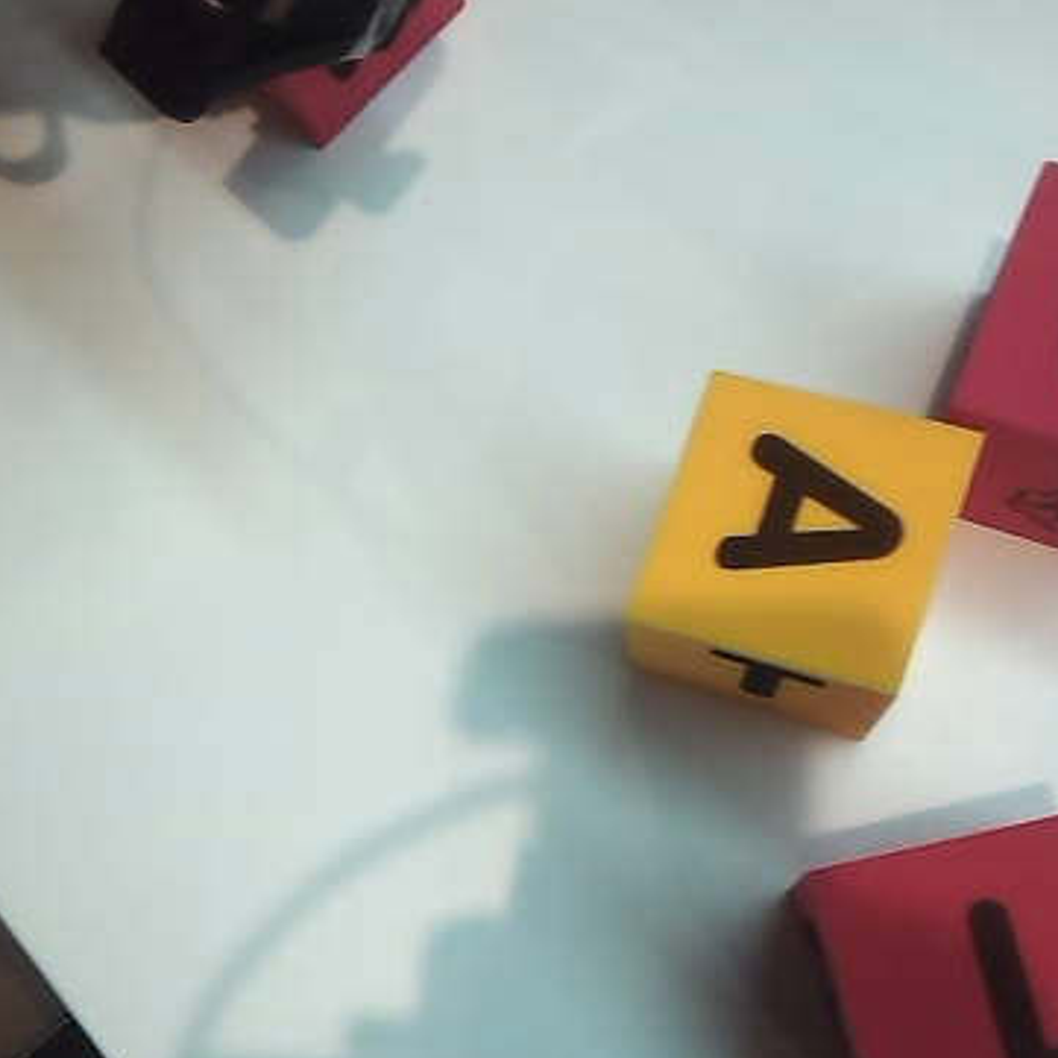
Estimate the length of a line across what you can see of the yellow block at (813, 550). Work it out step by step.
Real span ≈ 4.7 cm
Endpoints: (670, 503), (929, 589)
Apparent span = sqrt((929 - 670)^2 + (589 - 503)^2) = 273 px
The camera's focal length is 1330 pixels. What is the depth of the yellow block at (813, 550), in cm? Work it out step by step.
Depth = focal length * real span / apparent span = 1330 * 4.7 / 273 = 22.9 cm
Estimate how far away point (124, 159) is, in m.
0.346
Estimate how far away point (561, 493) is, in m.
0.303
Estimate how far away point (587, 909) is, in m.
0.284
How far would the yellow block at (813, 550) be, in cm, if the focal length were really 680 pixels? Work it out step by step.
Depth = focal length * real span / apparent span = 680 * 4.7 / 273 = 11.7 cm
